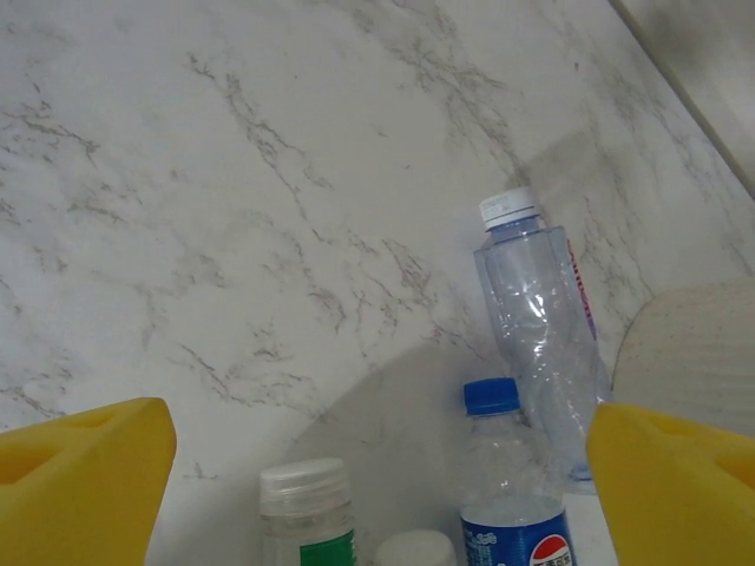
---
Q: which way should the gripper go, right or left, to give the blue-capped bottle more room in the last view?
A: Left.
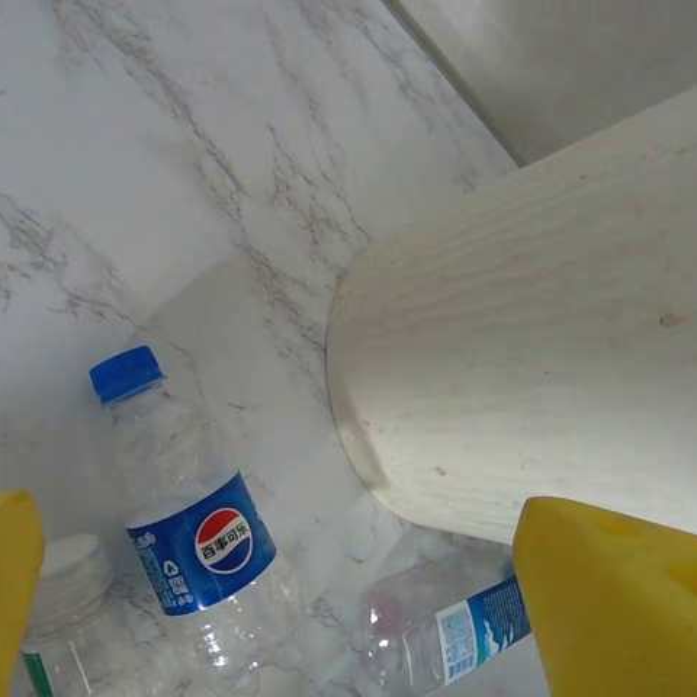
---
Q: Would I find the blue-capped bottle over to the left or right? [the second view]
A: Left.
